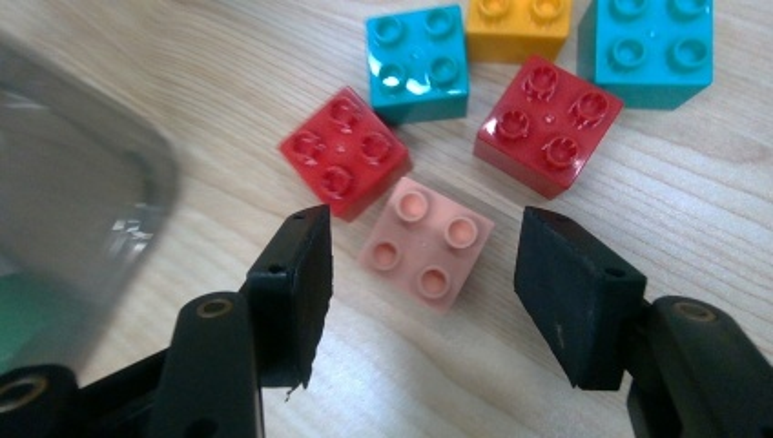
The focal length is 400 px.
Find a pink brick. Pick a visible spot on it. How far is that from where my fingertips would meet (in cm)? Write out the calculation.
Where the fingertips would meet: pixel (417, 241), depth ≈ 11.2 cm
Pink brick: pixel (425, 241), depth ≈ 11.8 cm
Ahead = object depth - fingertip depth = 11.8 - 11.2 = 0.6 cm
Right of the fingertips ≈ 0.3 cm
Down from the fingertips ≈ 0.0 cm
Distance = √(ahead² + right² + down²) = √(0.6² + 0.3² + 0.0²) = 0.7 cm
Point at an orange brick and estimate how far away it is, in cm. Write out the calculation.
Position in the image: (520, 22)
Opposite edges: (467, 31), (569, 31)
Size in the image = 569 - 467 = 102 px
Real size ≈ 3.1 cm
Distance = focal length × real size / size in the image = 400 × 3.1 / 102 = 12.2 cm
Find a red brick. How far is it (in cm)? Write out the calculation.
Position in the image: (343, 154)
Opposite edges: (311, 117), (381, 194)
Size in the image = √((381 - 311)² + (194 - 117)²) = 104 px
Real size ≈ 3.4 cm
Distance = focal length × real size / size in the image = 400 × 3.4 / 104 = 13.1 cm
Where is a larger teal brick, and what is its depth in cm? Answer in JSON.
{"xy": [649, 50], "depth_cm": 11.7}
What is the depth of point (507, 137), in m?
0.117
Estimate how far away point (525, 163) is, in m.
0.118
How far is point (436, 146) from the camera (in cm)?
14.2
